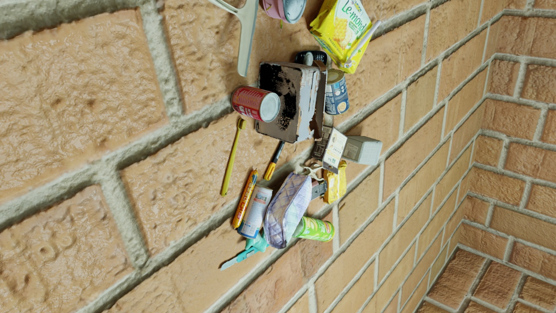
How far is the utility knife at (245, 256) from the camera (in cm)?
109.3
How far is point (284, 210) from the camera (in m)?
1.050
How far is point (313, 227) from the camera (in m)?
1.220
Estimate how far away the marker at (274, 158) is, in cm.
106.2
